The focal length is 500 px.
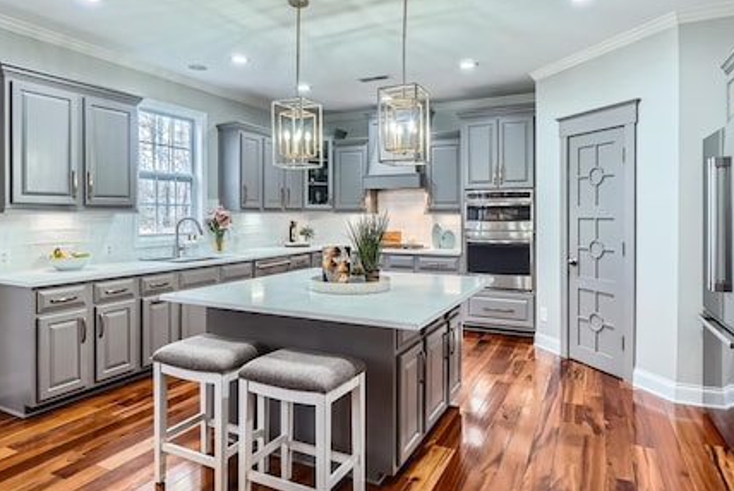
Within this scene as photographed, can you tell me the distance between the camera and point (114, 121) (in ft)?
13.2

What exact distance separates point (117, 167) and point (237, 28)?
60.5 inches

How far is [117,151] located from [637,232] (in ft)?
13.9

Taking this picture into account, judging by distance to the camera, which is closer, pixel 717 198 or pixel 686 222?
pixel 717 198

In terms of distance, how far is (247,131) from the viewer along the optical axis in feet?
18.0

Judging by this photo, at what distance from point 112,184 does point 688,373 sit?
459 centimetres

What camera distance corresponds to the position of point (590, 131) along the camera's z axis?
4.21 m

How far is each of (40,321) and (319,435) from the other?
228 centimetres

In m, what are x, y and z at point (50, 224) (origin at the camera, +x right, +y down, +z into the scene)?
(-2.50, -0.18, 3.92)

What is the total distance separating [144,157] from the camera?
189 inches

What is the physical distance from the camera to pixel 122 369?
151 inches

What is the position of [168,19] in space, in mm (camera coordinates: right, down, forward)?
(-1437, -1642, 3516)

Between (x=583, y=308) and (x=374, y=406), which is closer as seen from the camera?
(x=374, y=406)

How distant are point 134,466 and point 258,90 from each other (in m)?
4.09

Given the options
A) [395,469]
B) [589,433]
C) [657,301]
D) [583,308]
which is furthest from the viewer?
[583,308]

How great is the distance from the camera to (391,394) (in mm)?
2469

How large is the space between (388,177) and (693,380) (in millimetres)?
3646

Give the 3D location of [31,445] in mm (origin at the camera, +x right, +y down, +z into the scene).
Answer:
(-1925, 1139, 2925)

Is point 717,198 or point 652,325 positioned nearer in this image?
point 717,198

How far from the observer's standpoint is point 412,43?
3999 mm

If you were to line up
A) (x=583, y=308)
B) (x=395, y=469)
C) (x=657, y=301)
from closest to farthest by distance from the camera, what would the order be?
(x=395, y=469), (x=657, y=301), (x=583, y=308)

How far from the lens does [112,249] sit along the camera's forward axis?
14.5 feet

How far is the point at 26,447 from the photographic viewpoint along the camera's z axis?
290cm
